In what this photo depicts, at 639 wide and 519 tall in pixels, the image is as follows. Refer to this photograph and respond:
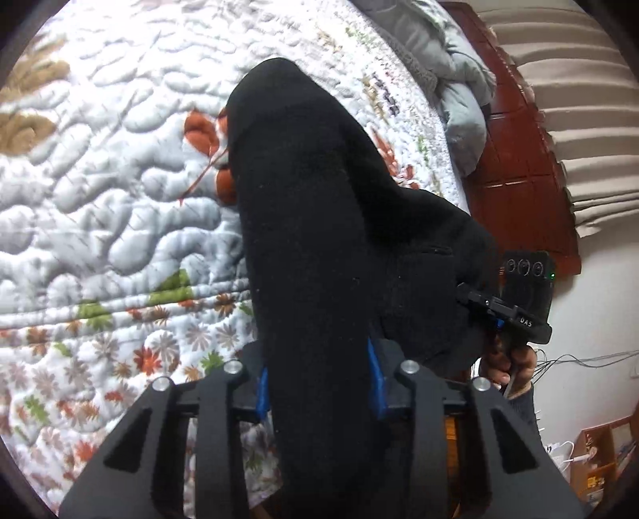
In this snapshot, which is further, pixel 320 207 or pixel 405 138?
pixel 405 138

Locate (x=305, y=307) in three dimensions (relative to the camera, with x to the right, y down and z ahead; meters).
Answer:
(-0.006, 0.017, 0.089)

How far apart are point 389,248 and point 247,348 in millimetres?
131

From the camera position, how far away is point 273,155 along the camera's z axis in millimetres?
95

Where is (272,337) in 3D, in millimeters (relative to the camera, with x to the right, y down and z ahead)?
(-18, 28, 87)

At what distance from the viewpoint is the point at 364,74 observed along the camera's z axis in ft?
0.930

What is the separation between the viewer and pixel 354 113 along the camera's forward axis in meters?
0.223

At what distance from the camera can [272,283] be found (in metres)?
0.091

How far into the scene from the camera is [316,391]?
83 mm

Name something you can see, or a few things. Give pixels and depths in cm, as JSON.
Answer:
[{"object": "grey bundled blanket", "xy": [459, 92], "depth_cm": 60.8}, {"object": "black pants", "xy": [320, 224], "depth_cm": 9.4}, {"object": "red-brown wooden headboard", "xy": [515, 160], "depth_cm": 79.5}, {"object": "floral quilted bed", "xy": [120, 200], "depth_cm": 7.6}]

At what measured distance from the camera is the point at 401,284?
18.4cm

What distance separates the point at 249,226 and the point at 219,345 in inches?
2.42

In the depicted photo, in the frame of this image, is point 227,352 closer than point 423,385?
No

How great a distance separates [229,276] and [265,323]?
0.140ft

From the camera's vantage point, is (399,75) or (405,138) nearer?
(405,138)

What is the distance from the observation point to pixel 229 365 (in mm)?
80

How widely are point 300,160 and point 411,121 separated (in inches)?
16.91

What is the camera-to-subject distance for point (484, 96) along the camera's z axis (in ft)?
2.356
